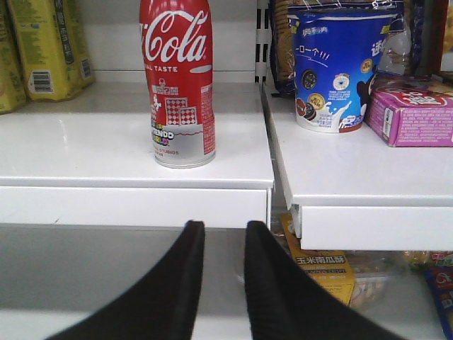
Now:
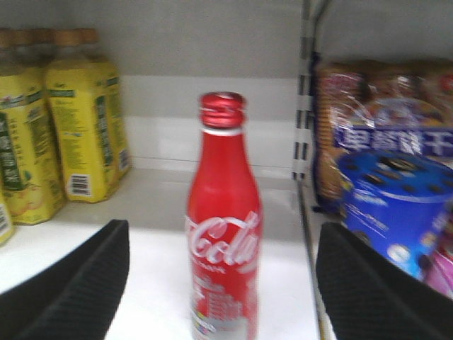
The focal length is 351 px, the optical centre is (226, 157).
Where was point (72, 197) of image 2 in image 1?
[34, 96]
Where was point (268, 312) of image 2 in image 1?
[227, 146]
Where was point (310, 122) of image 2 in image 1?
[268, 21]
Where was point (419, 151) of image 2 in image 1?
hidden
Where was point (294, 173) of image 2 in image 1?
[256, 76]
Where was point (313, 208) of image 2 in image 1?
[273, 94]
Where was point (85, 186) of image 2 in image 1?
[47, 82]
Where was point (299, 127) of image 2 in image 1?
[259, 27]
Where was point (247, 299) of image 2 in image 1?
[202, 106]
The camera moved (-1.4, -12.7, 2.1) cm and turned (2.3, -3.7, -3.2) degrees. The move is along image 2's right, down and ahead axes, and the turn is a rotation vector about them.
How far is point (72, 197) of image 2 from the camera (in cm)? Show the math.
Same point in image 1: (34, 96)
Lens distortion: small
With the camera's turn undone = (34, 96) rotated by (-2.3, 3.7, 3.2) degrees = (67, 103)
Parallax in y = 103 − 197 = -94 px
Pixels from centre = 103 − 157 = -54 px
Depth = (focal length × move down − pixels from centre × move ahead) / parallax = (351 × (-12.7) − (-54) × 2.1) / (-94) = (-4457.7 − (-113.4)) / (-94) = -4344.3 / (-94) = 46.2 cm
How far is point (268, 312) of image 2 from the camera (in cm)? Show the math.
Same point in image 1: (227, 146)
Lens distortion: small
With the camera's turn undone = (227, 146) rotated by (-2.3, 3.7, 3.2) degrees = (250, 161)
Parallax in y = 161 − 312 = -151 px
Pixels from centre = 161 − 157 = 4 px
Depth = (focal length × move down − pixels from centre × move ahead) / parallax = (351 × (-12.7) − 4 × 2.1) / (-151) = (-4457.7 − 8.4) / (-151) = -4466.1 / (-151) = 29.6 cm
